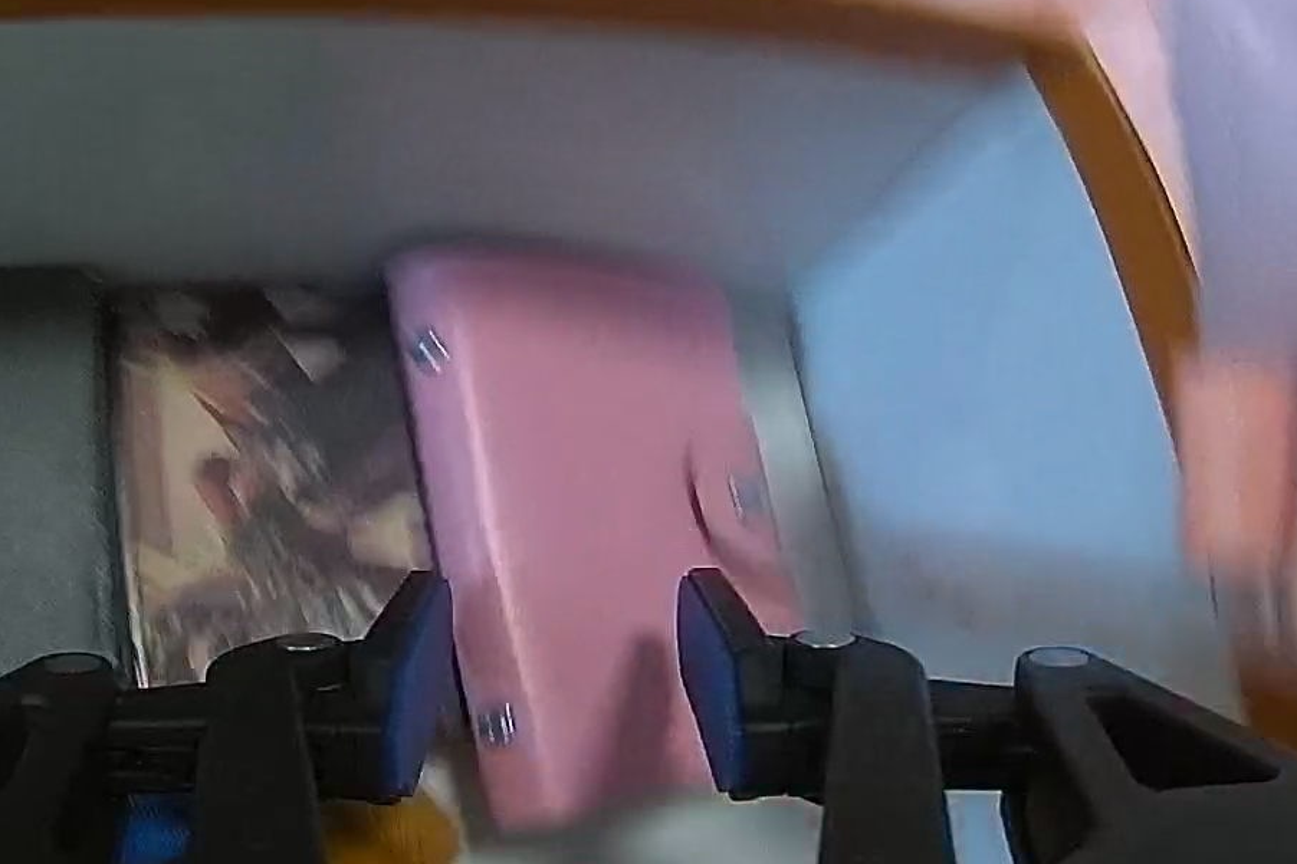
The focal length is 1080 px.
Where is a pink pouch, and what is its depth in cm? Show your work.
Pixel: (585, 447)
Opposite edges: (551, 256), (658, 791)
Apparent span = sqrt((658 - 551)^2 + (791 - 256)^2) = 546 px
Physical span ≈ 10.6 cm
Depth = focal length * physical span / apparent span = 1080 * 10.6 / 546 = 21.0 cm
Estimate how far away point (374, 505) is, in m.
0.188
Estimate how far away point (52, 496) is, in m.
0.157
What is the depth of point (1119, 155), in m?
0.160
